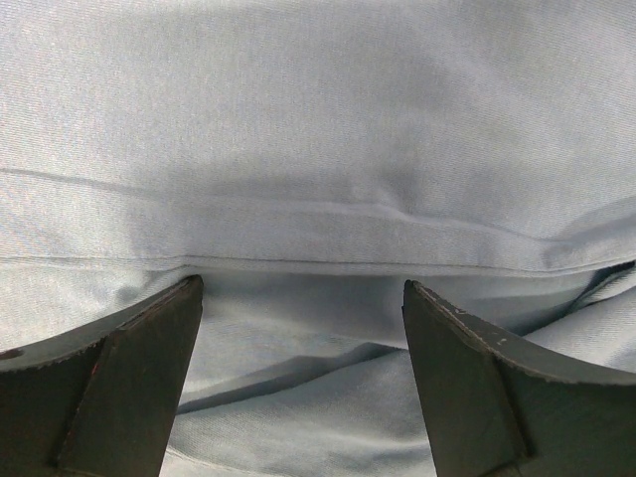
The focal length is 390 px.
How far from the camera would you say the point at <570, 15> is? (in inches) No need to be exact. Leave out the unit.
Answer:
5
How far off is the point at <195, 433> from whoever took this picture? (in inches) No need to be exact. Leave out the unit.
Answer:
7
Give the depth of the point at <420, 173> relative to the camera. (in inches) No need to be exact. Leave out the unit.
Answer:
6
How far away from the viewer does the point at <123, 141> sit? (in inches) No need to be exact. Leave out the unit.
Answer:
5
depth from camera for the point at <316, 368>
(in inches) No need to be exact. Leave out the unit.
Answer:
7
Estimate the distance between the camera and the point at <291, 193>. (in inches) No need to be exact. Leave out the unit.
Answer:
6
